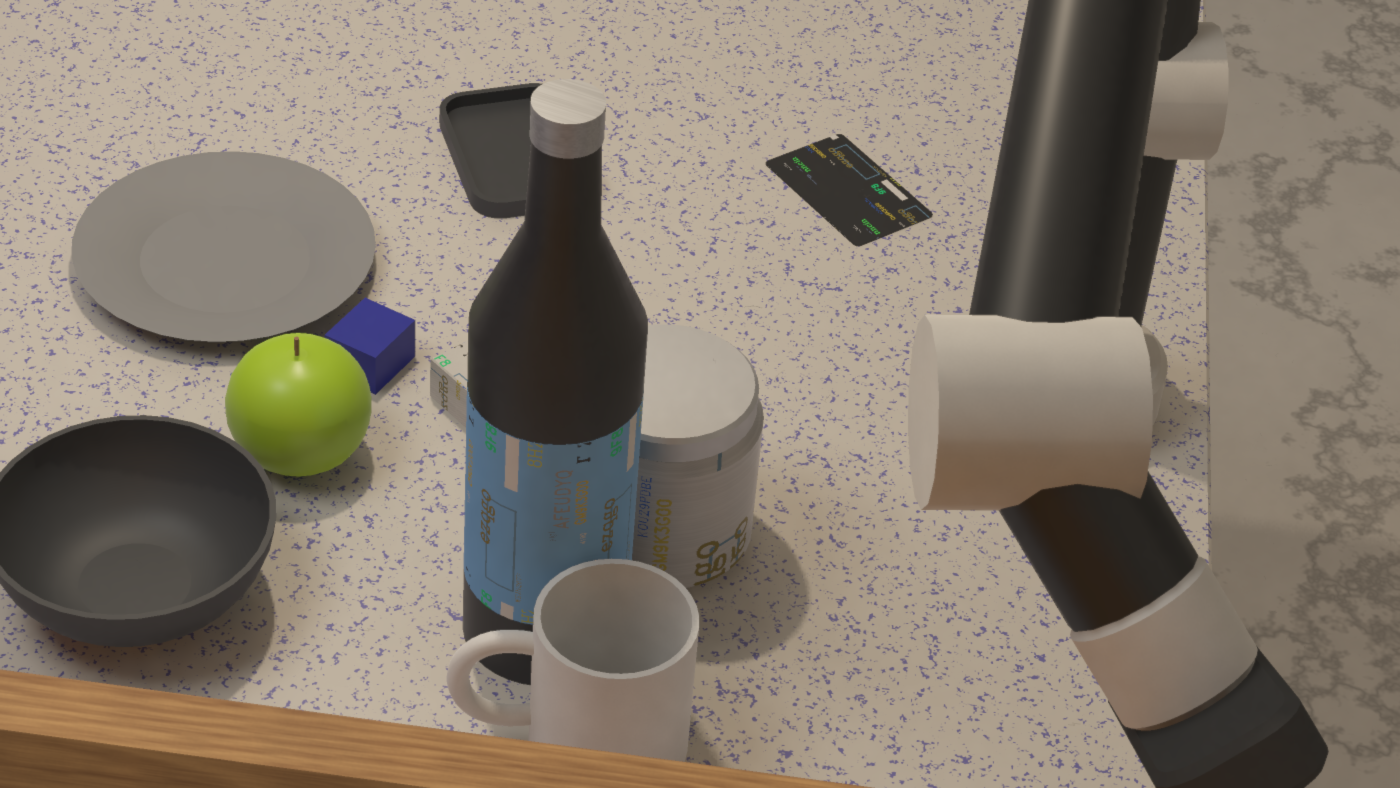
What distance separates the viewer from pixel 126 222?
62.02 inches

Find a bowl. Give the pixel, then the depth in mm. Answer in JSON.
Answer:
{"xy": [132, 528], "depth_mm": 1415}

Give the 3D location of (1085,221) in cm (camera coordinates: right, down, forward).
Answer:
(12.9, -5.8, 100.6)

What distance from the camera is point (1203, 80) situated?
4.510 ft

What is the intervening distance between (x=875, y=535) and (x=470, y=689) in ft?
0.792

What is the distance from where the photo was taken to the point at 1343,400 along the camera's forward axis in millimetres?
2565

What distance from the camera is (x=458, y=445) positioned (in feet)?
4.856

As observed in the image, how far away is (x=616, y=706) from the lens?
1.274 m

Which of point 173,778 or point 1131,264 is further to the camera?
point 1131,264

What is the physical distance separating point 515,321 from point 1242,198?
1640 millimetres

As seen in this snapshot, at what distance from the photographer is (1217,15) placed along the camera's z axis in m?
2.987

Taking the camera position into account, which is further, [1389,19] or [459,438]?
[1389,19]

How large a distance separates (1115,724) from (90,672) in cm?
46.5

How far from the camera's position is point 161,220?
1587mm

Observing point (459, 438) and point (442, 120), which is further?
point (442, 120)

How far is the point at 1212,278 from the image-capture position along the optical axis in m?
2.676

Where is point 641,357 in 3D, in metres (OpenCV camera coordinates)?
(-0.025, -0.015, 1.266)

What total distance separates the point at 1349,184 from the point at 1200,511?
1384 mm

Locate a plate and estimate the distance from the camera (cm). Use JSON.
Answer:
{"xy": [223, 246], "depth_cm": 157.6}
